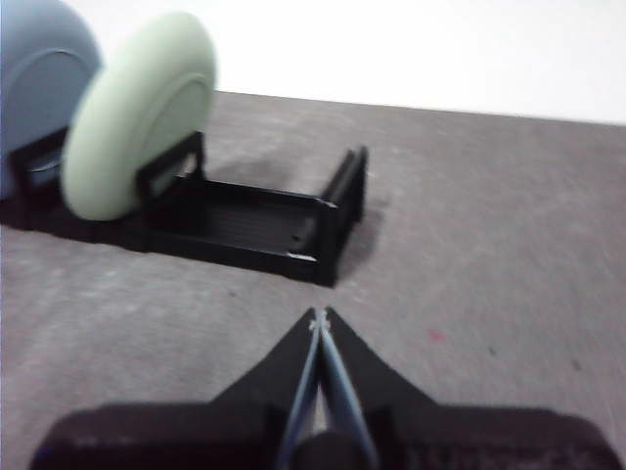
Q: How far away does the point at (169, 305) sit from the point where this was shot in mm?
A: I'd estimate 340 millimeters.
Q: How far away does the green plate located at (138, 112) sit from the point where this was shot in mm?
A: I'd estimate 322 millimeters.
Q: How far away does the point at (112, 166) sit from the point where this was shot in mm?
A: I'd estimate 331 millimeters.
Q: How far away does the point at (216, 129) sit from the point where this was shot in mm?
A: I'd estimate 658 millimeters.
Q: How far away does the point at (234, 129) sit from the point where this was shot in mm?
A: I'd estimate 658 millimeters.
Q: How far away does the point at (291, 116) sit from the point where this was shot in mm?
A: I'd estimate 710 millimeters.
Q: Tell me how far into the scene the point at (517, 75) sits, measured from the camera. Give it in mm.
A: Looks like 692 millimeters.
